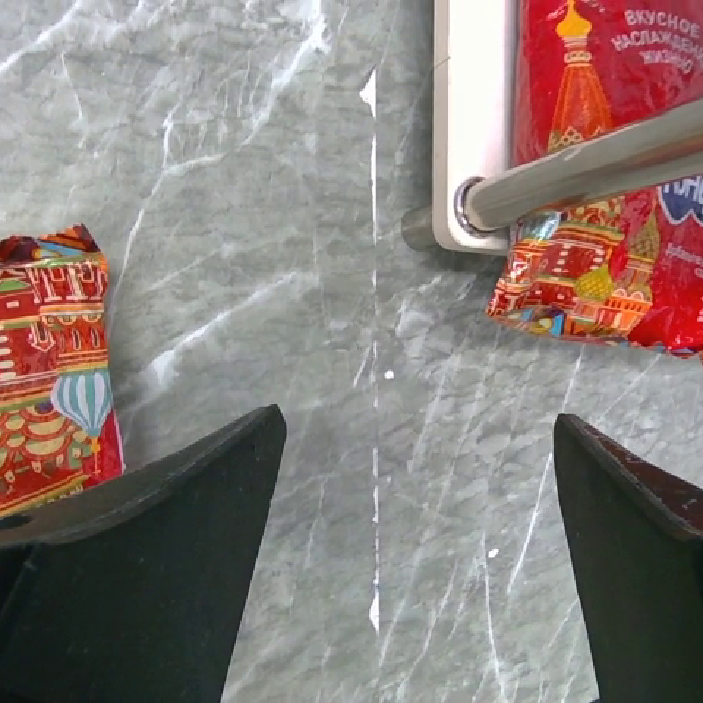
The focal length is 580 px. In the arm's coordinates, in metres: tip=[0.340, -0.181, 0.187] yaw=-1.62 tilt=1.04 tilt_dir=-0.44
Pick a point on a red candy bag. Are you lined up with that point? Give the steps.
Red candy bag: pixel (651, 267)
Spot straight below the gripper: (246, 397)
Error right in the picture: about 0.177 m
Error up in the picture: about 0.070 m
Picture right, in the arm's axes = (cos(yaw), sin(yaw)) = (cos(-1.62), sin(-1.62)) = (-0.049, -0.999)
Picture up, in the arm's axes = (-sin(yaw), cos(yaw)) = (0.999, -0.049)
Move = error right * picture right + error up * picture up = 0.177 * (-0.049, -0.999) + 0.070 * (0.999, -0.049) = (0.061, -0.180) m
New position = tip + move = (0.340, -0.181) + (0.061, -0.180) = (0.401, -0.361) m
Distance to move = sqrt(0.061^2 + (-0.180)^2) = 0.190 m
Lined up (within 0.02 m)? 0.190 >= 0.02, so no
